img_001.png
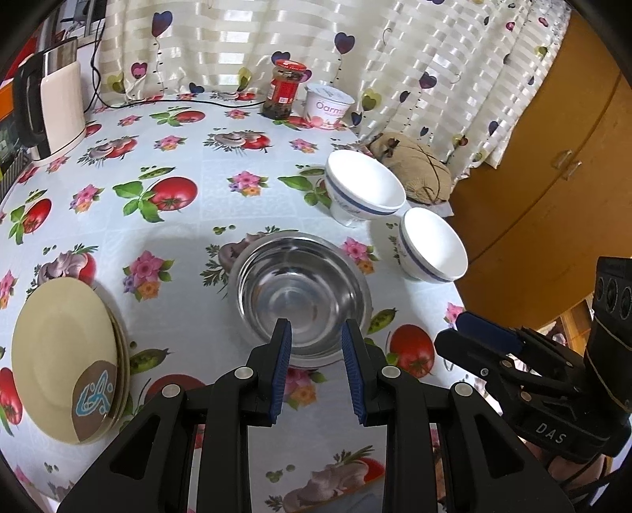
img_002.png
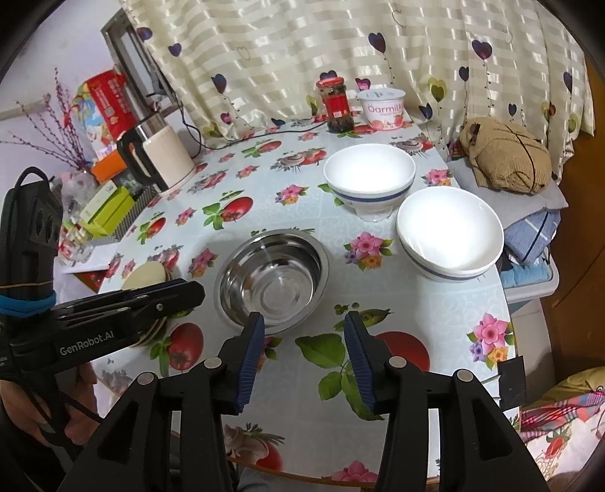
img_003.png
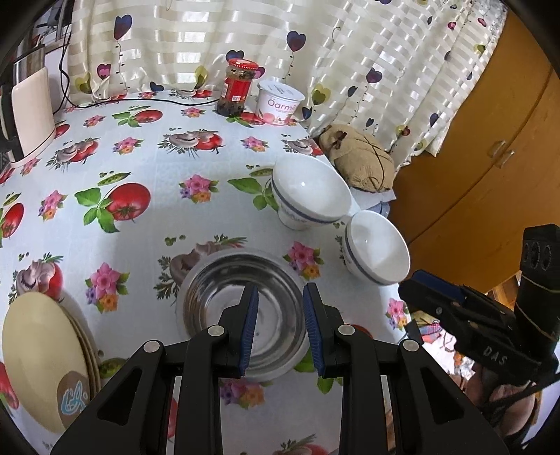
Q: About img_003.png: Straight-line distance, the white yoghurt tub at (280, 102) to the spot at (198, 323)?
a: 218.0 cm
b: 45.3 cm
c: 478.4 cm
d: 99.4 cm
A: b
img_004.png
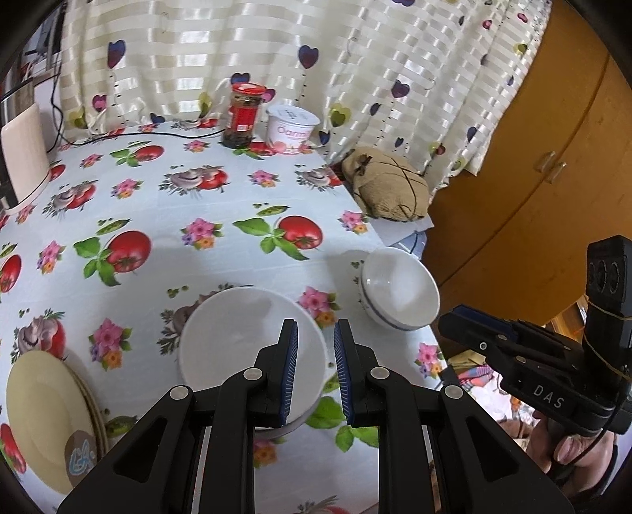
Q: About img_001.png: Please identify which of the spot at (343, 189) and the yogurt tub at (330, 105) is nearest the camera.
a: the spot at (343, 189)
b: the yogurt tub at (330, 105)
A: a
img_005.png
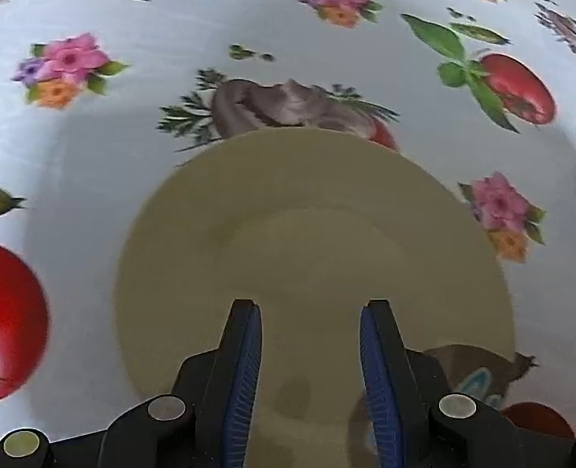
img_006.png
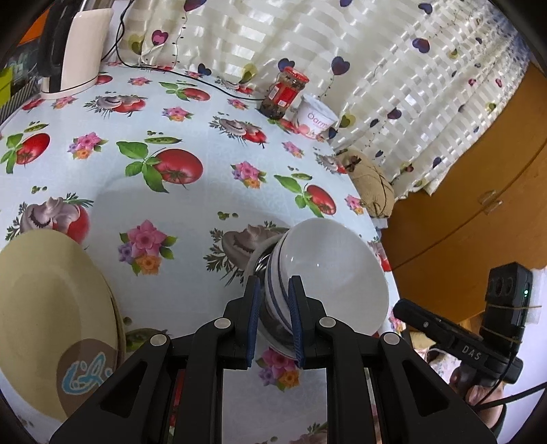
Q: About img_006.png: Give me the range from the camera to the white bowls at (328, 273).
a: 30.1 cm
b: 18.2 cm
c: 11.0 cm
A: b
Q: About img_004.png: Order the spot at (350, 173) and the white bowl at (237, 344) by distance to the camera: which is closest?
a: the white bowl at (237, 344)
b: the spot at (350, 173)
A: a
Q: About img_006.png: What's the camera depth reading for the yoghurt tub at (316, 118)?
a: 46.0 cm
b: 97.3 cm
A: a
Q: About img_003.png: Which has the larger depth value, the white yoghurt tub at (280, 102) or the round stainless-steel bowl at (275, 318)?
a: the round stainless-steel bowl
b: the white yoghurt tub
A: b
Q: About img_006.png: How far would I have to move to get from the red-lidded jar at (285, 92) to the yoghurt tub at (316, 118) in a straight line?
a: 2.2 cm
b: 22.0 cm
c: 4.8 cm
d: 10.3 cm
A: d
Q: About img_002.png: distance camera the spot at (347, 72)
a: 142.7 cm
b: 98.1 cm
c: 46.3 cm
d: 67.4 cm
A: c
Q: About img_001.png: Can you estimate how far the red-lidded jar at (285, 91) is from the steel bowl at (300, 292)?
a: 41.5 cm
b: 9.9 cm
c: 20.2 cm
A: a
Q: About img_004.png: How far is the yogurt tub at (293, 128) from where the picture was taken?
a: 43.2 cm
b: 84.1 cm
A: a
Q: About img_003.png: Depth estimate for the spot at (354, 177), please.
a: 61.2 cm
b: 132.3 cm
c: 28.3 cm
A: a
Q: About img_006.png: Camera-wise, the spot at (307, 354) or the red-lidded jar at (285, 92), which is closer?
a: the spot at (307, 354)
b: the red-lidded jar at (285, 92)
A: a
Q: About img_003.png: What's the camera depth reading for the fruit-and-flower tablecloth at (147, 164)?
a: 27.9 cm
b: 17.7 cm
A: a
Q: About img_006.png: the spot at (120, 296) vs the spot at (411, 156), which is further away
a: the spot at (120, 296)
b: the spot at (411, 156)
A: b
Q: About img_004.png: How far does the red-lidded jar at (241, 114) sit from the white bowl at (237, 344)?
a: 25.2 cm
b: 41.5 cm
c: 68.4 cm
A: b
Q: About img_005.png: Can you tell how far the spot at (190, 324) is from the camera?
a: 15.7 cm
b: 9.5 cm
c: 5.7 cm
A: a
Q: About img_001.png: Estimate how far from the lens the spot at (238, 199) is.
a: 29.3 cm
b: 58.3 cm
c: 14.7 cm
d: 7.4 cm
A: a
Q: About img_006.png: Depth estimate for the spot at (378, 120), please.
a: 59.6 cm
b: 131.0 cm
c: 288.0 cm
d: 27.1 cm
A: a
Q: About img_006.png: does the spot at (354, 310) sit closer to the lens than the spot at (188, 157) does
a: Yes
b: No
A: a
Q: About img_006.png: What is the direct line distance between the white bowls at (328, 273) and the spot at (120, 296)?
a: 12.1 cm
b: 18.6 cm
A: b
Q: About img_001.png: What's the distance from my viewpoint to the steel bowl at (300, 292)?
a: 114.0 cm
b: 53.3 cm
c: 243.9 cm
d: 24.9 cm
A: d
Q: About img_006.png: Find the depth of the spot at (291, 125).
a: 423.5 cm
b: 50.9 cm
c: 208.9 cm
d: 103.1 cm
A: b
